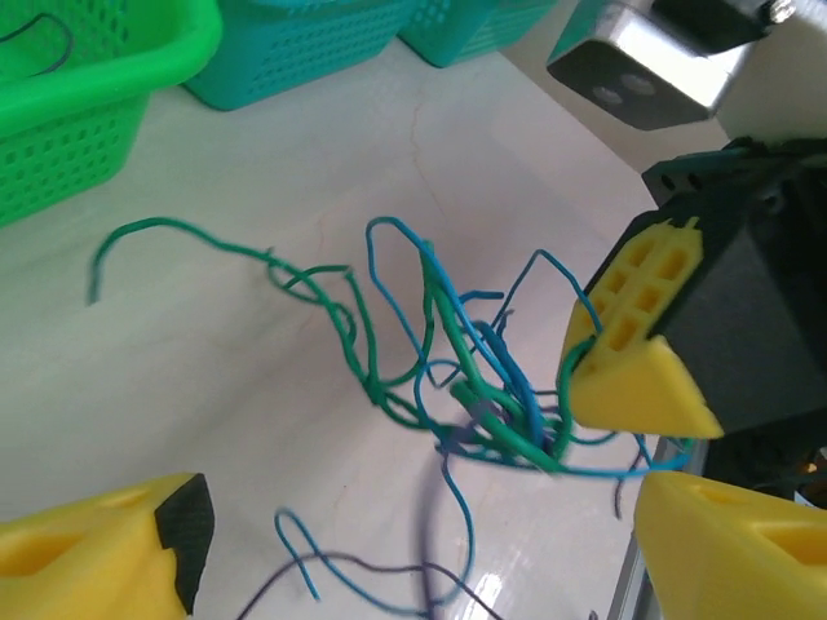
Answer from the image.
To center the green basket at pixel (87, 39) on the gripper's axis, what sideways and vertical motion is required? The move is 6.6 inches to the left and 3.3 inches up.
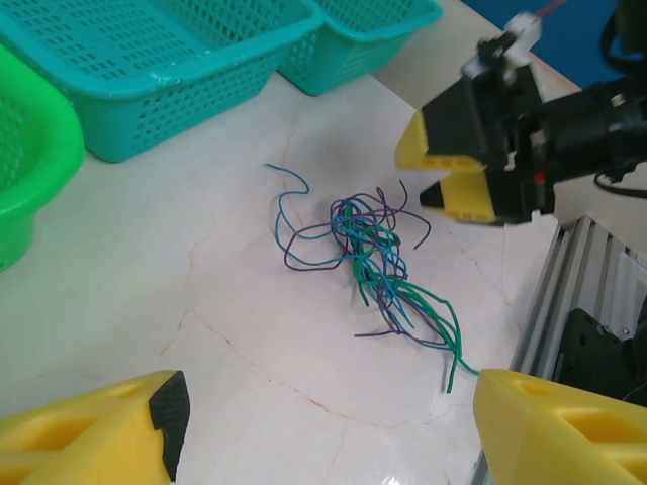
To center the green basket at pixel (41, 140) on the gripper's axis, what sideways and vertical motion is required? The move is 6.0 inches to the left and 1.2 inches up.
